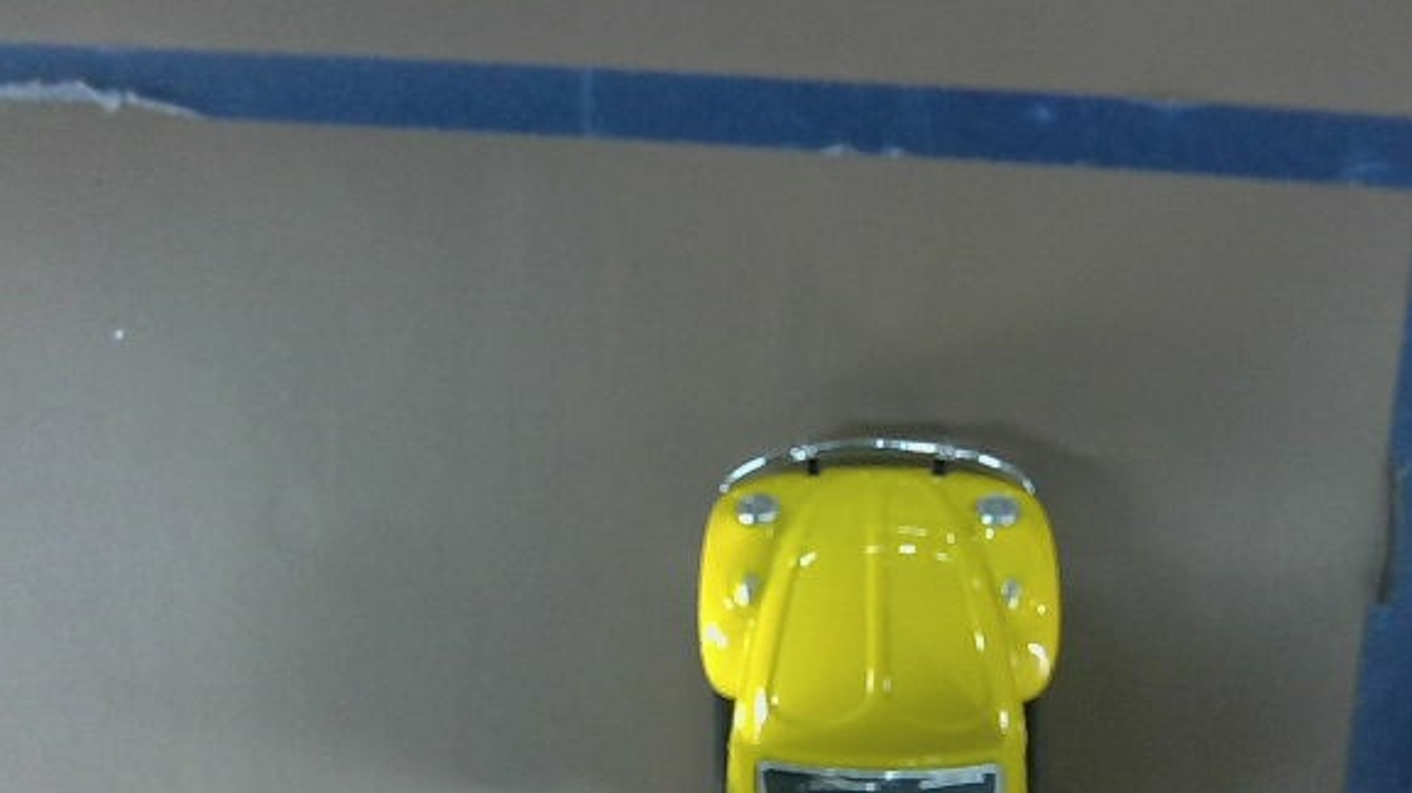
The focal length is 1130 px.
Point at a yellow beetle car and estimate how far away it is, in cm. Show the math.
Pixel: (882, 573)
Edge pixels: (728, 745), (1026, 745)
Apparent span = 1026 - 728 = 298 px
True span ≈ 3.7 cm
Depth = focal length × true span / apparent span = 1130 × 3.7 / 298 = 14.0 cm
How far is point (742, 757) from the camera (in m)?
0.141
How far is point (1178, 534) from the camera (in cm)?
16.8
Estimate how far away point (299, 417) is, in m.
0.173
